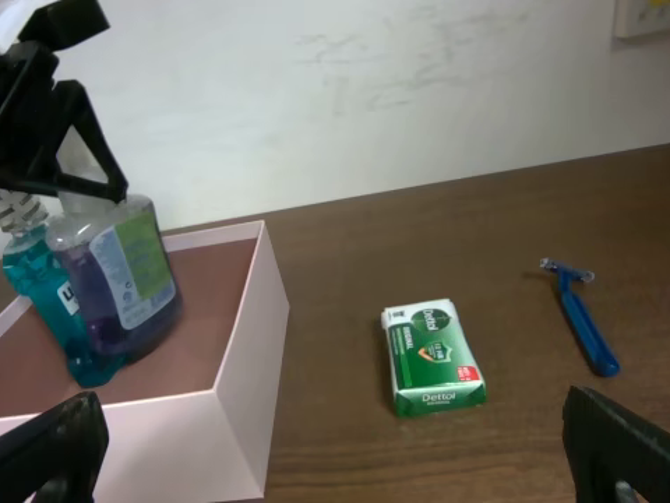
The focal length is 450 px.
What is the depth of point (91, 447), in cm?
9.3
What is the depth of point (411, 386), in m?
0.29
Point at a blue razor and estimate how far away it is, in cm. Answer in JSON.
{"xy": [603, 363], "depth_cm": 29.4}
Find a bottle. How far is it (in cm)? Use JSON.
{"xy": [36, 274], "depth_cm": 32.6}
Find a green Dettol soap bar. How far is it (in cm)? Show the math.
Location: (436, 375)
Opposite edges: (391, 363), (469, 350)
Size in pixels = √((469 − 391)² + (363 − 350)²) = 79 px
Physical size ≈ 5.3 cm
Distance from the camera = focal length × physical size / size in pixels = 450 × 5.3 / 79 = 30.2 cm
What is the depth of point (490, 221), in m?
0.50
